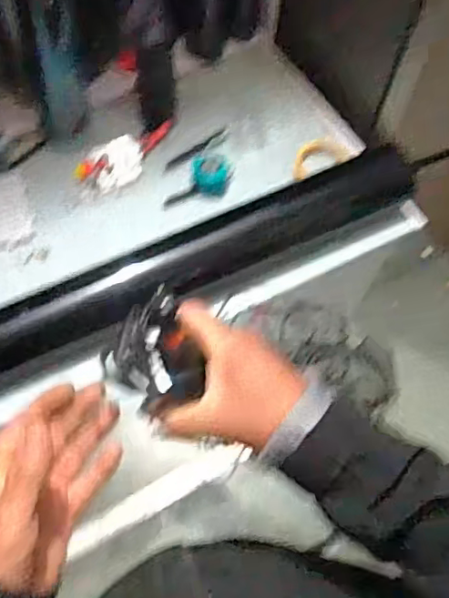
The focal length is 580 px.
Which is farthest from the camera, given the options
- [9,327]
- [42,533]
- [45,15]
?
[9,327]

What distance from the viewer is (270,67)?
115.5cm

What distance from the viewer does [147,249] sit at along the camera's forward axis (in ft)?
3.358

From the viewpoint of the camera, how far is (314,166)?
105.7 cm

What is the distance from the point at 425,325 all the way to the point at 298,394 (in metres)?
0.705

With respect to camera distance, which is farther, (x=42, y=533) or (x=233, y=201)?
(x=233, y=201)

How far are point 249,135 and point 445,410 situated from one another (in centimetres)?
60.5

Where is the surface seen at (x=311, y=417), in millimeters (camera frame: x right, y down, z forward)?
(60, 82, 418)

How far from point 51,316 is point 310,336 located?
44.3 cm

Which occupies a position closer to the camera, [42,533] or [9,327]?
[42,533]

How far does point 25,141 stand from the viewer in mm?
998

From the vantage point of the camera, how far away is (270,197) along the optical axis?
107.5 centimetres

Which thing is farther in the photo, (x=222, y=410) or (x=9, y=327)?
(x=9, y=327)

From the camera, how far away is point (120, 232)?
3.342ft

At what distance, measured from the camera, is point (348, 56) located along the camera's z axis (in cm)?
108.7

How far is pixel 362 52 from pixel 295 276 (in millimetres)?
428

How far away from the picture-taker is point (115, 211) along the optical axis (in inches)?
40.39

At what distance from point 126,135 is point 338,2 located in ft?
1.492

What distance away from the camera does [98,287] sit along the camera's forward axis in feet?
3.307

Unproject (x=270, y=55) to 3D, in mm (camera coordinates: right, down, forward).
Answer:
(91, -500, 1167)

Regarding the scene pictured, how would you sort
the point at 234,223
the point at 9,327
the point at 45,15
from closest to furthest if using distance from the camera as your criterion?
the point at 45,15 < the point at 9,327 < the point at 234,223

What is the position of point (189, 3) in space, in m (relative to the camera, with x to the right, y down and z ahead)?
(-0.065, -0.550, 1.039)

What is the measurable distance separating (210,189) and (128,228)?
0.539 feet
